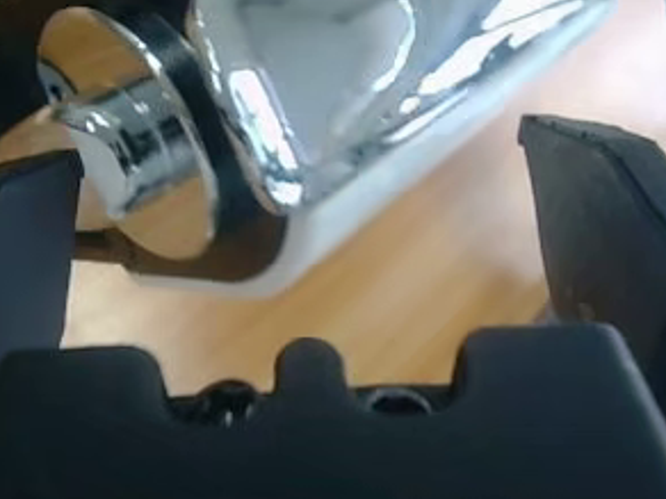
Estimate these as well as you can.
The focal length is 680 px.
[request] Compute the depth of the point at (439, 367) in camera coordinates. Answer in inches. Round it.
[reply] It's roughly 21 in from the lens.
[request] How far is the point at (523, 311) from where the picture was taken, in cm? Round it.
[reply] Estimated at 62 cm.
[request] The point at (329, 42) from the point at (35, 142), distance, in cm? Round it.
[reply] I'd say 7 cm.
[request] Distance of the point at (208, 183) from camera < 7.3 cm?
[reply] No
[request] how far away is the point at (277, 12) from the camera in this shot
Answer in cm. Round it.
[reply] About 14 cm from the camera.
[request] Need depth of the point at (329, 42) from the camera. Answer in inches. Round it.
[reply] Close to 6 in.
